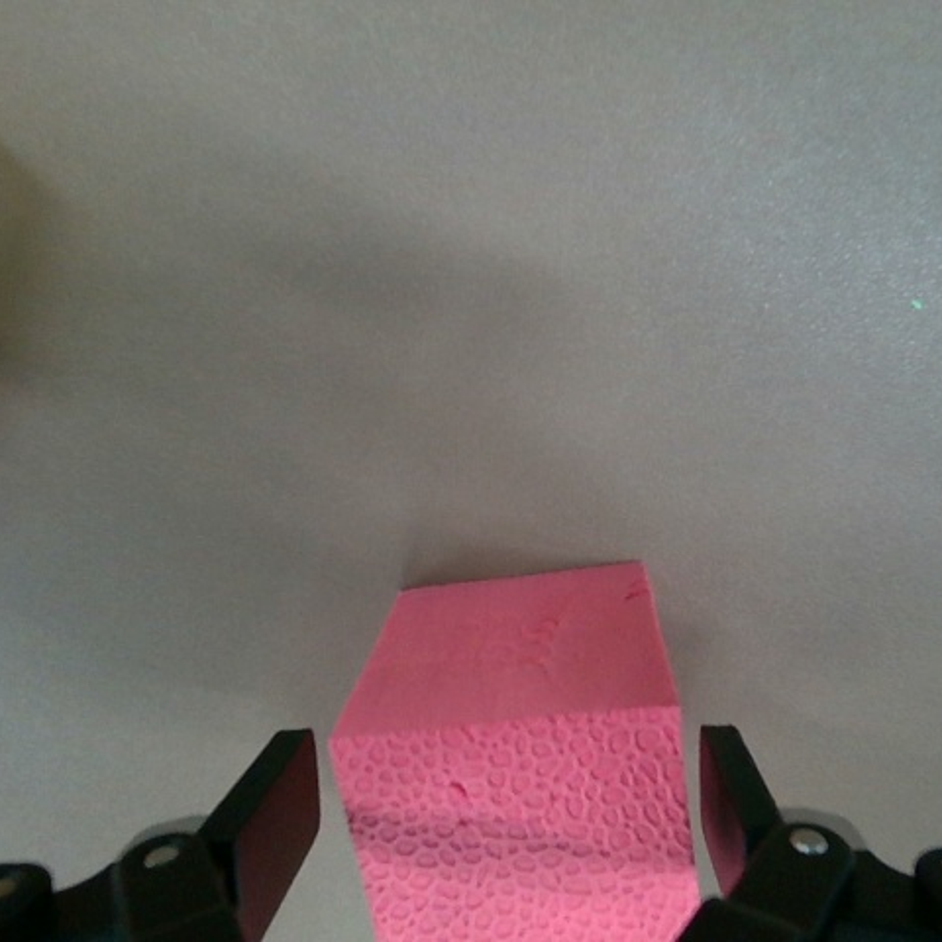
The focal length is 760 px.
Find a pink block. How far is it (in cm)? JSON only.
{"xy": [507, 760], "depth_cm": 12.3}
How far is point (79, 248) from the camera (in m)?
0.161
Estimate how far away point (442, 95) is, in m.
0.153
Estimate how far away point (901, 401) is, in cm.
16.9
